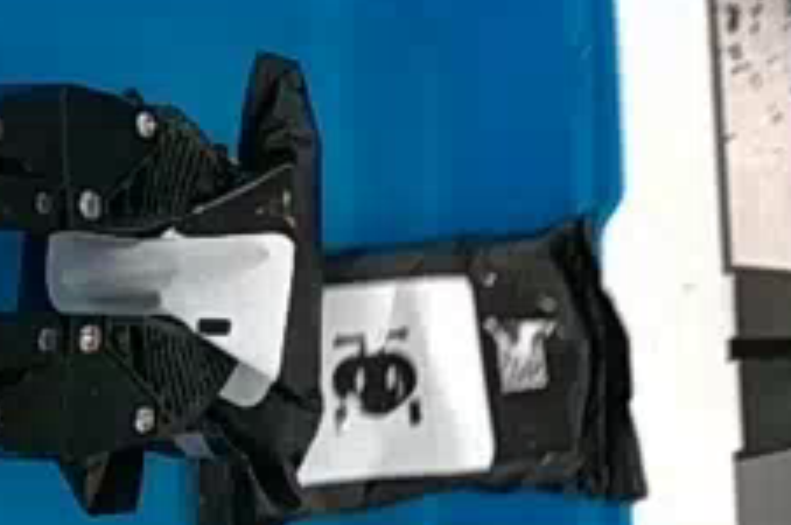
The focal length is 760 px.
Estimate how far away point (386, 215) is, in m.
0.281
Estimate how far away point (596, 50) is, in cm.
26.0
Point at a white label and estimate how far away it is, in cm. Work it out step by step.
Pixel: (407, 421)
Opposite edges: (383, 284), (398, 476)
Size in pixels = √((398 − 383)² + (476 − 284)²) = 193 px
Actual size ≈ 5.0 cm
Distance = focal length × actual size / size in pixels = 760 × 5.0 / 193 = 19.7 cm
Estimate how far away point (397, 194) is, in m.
0.283
